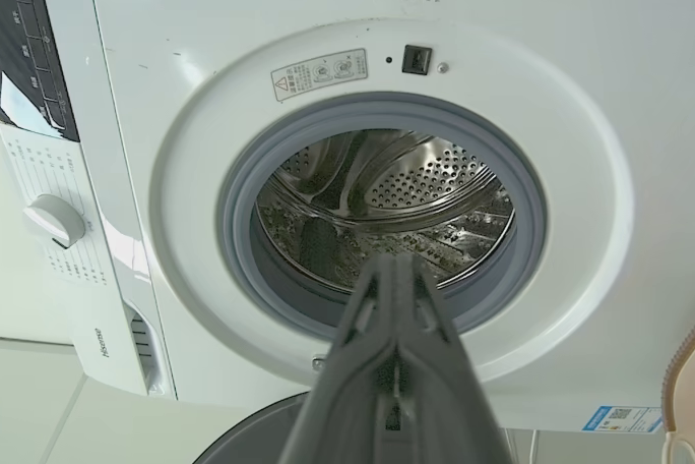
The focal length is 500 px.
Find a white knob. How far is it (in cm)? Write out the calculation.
Location: (51, 214)
Edge pixels: (36, 198), (74, 243)
Span in pixels = sqrt((74 - 36)^2 + (243 - 198)^2) = 59 px
Actual span ≈ 5.4 cm
Depth = focal length * actual span / span in pixels = 500 * 5.4 / 59 = 45.8 cm
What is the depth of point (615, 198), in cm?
49.3
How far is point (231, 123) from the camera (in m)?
0.441
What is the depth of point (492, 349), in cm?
64.9
